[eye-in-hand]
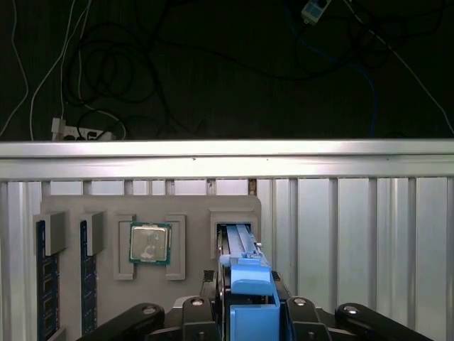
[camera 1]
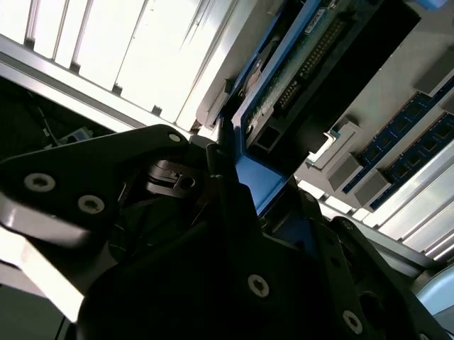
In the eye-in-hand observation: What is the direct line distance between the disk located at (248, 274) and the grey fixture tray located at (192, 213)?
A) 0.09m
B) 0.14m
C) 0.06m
B) 0.14m
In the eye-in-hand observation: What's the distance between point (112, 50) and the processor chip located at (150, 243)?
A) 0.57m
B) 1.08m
B) 1.08m
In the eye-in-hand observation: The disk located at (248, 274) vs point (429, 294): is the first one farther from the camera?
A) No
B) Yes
A) No
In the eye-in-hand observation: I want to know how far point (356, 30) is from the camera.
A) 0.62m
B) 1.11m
B) 1.11m
